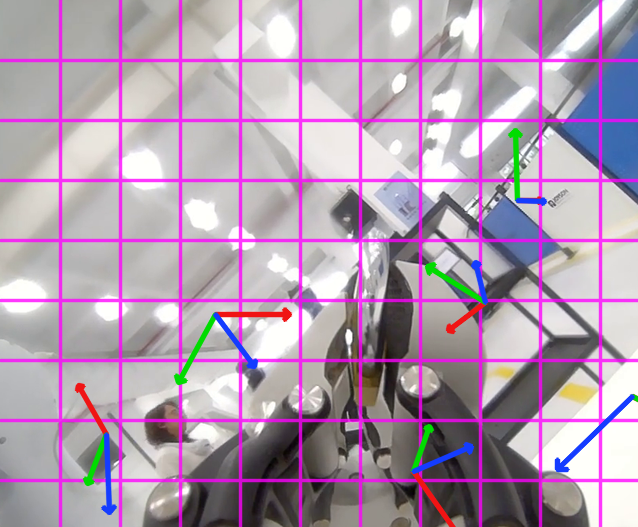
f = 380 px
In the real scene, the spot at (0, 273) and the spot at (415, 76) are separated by 4.08 meters, point to point.
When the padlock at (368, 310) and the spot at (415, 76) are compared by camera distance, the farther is the spot at (415, 76).
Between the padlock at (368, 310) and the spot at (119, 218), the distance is 3.38 meters.
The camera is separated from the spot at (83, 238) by 3.00 meters.
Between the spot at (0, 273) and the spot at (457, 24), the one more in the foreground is the spot at (0, 273).
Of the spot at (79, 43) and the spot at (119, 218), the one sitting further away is the spot at (119, 218).
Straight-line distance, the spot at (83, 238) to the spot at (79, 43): 1.30 meters.
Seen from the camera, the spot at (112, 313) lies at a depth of 3.70 meters.
